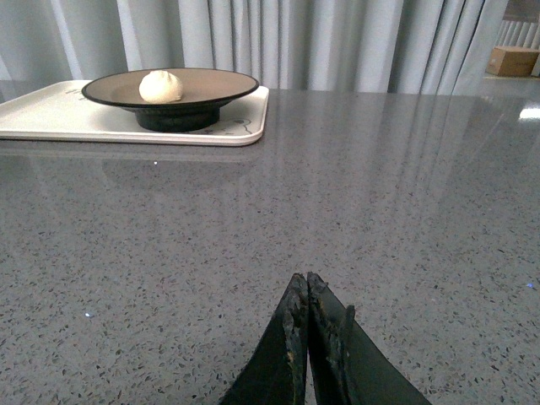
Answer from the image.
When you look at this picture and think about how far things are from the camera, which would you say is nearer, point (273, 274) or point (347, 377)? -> point (347, 377)
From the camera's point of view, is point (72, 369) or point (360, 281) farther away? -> point (360, 281)
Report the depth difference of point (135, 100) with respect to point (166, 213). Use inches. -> approx. 7.0 inches
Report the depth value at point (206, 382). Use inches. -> approx. 5.9 inches
